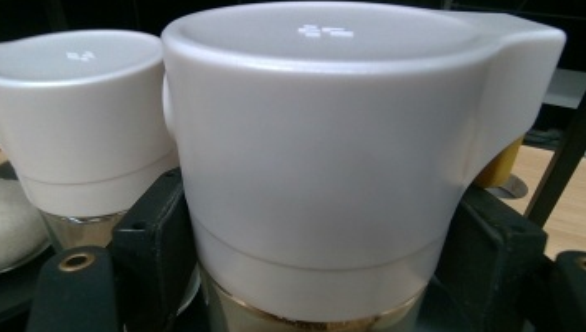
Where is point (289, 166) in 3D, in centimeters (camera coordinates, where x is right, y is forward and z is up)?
(0.0, 4.6, 0.0)

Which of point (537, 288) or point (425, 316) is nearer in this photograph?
point (537, 288)

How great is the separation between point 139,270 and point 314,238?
3.6cm

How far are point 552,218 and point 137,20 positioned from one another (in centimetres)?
136.6

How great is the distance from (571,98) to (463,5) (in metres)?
0.561

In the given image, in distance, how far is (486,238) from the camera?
0.069 metres

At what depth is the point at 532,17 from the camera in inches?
59.16

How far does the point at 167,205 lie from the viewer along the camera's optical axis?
0.236ft

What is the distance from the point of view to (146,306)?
68 mm

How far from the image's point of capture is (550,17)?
58.20 inches

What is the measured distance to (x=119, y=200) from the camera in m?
0.118

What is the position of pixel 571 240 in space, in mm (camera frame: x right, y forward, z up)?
(194, 256, -52)

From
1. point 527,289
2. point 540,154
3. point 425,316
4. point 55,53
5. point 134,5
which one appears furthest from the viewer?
point 134,5

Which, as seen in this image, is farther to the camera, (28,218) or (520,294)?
(28,218)

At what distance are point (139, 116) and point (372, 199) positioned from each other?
88 mm

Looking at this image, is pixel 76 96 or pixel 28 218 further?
pixel 28 218

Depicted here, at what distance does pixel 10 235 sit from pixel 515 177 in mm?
370

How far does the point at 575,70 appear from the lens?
1.536 meters

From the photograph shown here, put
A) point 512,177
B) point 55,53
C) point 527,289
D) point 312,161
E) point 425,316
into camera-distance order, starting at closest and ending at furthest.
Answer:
1. point 312,161
2. point 527,289
3. point 55,53
4. point 425,316
5. point 512,177

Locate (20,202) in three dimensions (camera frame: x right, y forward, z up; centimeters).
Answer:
(-14.7, 18.6, -2.0)

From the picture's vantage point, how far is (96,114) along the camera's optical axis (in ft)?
0.333

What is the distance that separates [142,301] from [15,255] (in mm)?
170

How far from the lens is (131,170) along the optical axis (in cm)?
11.6
